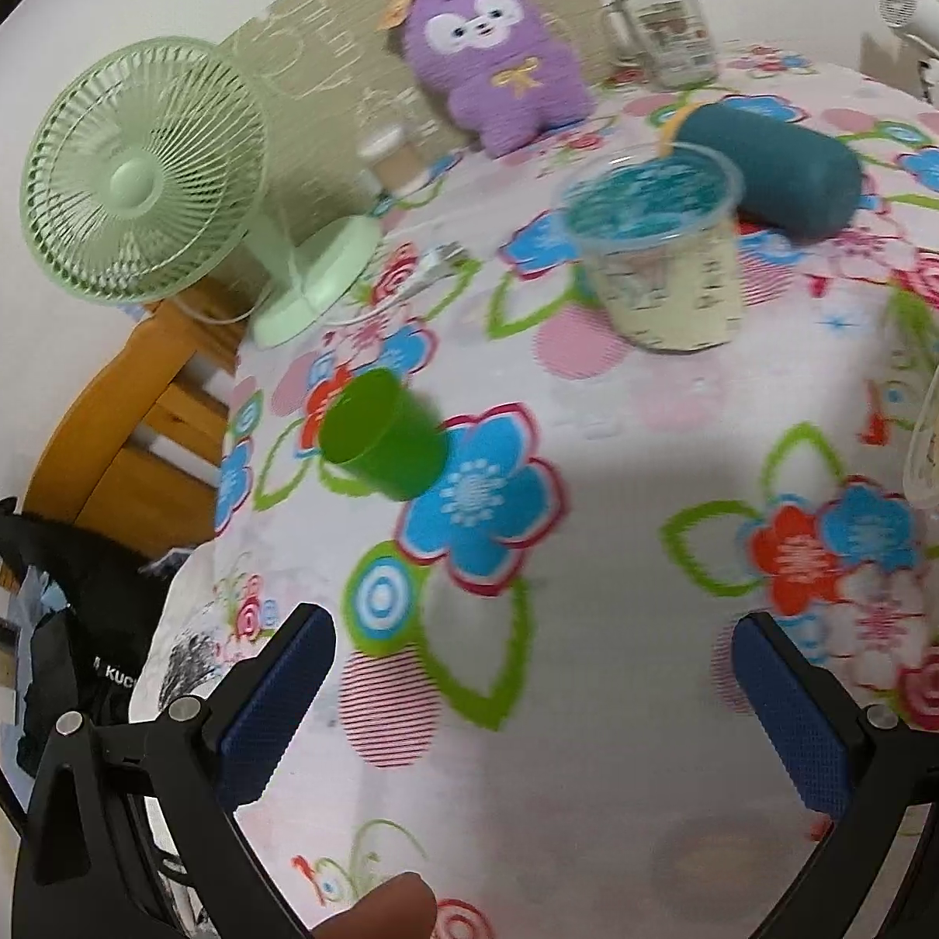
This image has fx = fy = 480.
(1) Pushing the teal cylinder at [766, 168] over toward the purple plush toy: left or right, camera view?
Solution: left
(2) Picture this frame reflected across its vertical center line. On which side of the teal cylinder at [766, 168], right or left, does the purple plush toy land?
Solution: right
